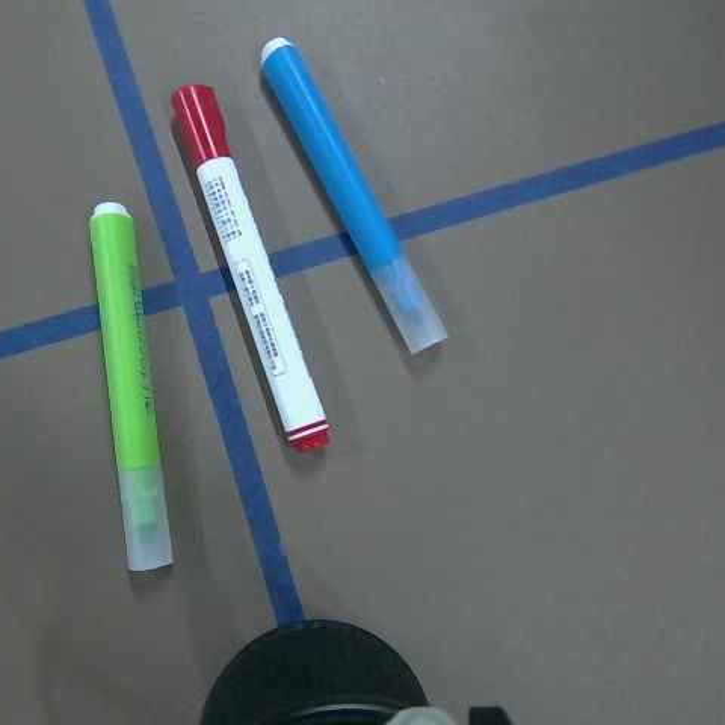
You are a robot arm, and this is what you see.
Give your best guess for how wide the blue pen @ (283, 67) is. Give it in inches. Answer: 0.6 in
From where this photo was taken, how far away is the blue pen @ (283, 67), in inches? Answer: 10.6 in
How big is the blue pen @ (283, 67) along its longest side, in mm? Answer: 133 mm
